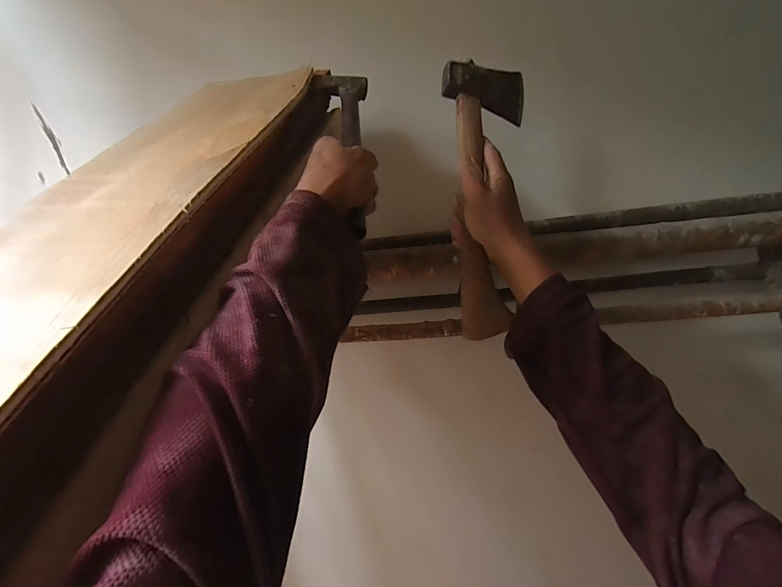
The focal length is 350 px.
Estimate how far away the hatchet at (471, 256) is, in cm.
40.2
